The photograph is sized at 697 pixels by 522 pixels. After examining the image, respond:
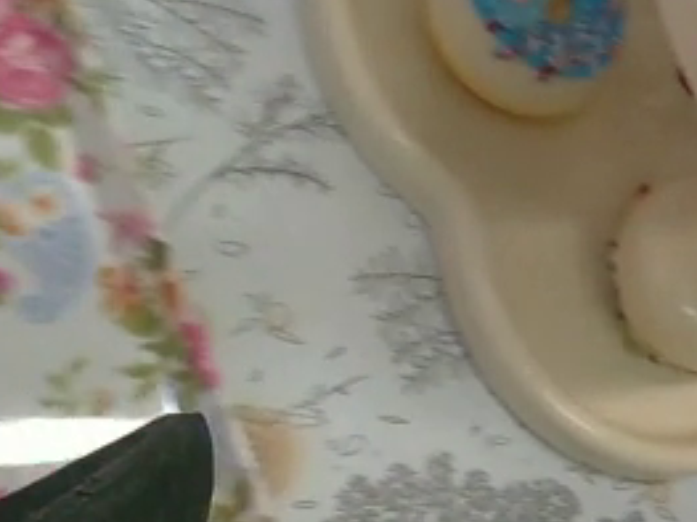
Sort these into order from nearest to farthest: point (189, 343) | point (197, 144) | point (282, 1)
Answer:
point (189, 343)
point (197, 144)
point (282, 1)

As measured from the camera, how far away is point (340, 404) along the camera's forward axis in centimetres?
31.0

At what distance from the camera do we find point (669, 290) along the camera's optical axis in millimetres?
324

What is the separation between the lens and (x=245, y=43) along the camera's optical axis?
1.074 ft

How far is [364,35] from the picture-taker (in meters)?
0.334

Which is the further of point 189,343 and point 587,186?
point 587,186

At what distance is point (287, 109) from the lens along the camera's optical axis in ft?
1.071

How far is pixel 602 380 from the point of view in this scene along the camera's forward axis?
337 millimetres

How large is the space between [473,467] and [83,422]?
0.116 meters

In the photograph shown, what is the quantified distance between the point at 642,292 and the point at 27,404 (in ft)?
0.605

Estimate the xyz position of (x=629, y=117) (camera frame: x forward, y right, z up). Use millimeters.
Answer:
(366, 101, 51)

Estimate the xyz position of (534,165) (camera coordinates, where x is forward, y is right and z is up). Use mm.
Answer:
(347, 63, 32)

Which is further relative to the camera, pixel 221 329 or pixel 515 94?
pixel 515 94

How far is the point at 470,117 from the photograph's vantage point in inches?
13.49

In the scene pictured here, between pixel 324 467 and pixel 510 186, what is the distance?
4.33 inches

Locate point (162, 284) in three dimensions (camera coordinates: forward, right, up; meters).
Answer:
(0.287, -0.048, -0.007)

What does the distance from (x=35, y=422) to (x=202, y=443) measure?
139 millimetres

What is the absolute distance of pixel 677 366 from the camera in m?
0.340

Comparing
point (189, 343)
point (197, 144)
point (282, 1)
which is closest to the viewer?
point (189, 343)

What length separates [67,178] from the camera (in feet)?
0.970

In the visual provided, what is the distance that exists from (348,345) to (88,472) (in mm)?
196

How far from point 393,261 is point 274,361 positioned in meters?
0.050
